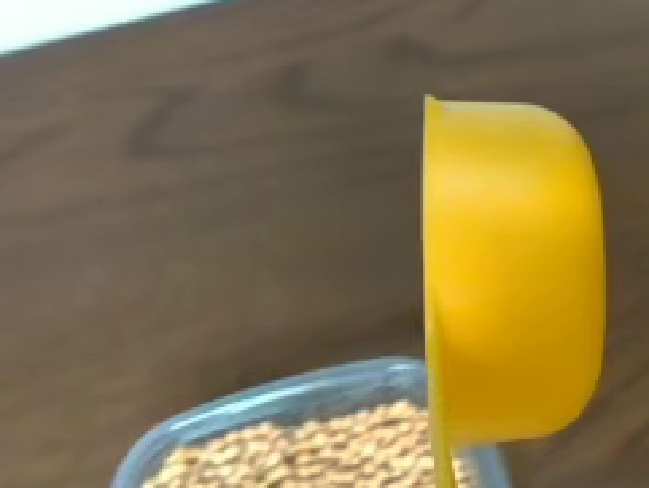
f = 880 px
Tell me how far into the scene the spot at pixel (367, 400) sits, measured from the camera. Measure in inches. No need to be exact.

I'd say 15 in.

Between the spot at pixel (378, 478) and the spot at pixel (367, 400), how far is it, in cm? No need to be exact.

~4 cm

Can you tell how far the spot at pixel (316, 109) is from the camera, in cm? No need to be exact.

Around 54 cm.

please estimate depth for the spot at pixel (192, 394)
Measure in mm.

461 mm from the camera.

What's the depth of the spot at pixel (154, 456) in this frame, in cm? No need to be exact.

That's 37 cm.

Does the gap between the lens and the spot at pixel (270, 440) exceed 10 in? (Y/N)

Y.

